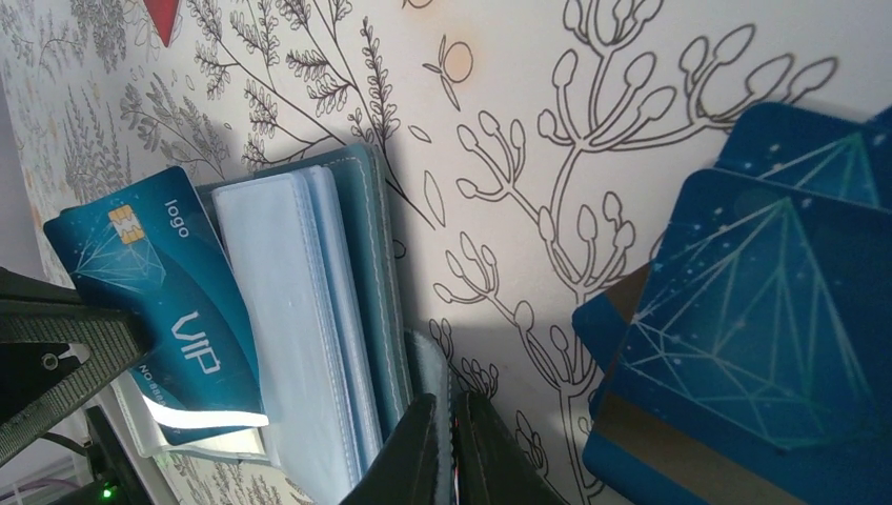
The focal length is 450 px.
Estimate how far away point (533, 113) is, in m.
0.07
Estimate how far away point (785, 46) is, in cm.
5.1
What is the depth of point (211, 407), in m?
0.15
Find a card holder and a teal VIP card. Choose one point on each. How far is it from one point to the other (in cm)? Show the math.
Card holder: at (264, 205), depth ≈ 10.9 cm
Teal VIP card: at (135, 242), depth ≈ 14.0 cm
Offset across the image ≈ 5.4 cm
Depth offset = 14.0 - 10.9 = 3.1 cm
Total distance = √(offset across the image² + depth offset²) = √(5.4² + 3.1²) = 6.2 cm
